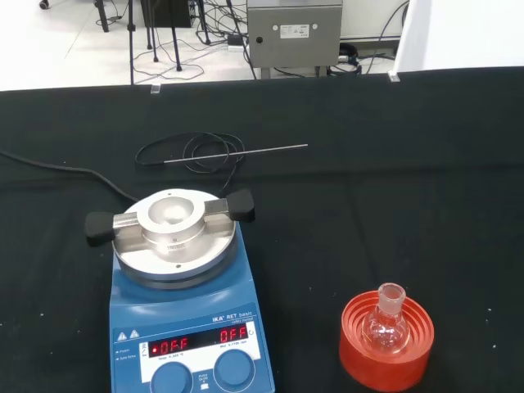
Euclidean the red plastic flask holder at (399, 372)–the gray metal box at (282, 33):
76.0 inches.
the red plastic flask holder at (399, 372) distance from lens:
19.7 inches.
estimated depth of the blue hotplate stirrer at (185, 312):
21.1 inches.
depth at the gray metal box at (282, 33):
87.0 inches.
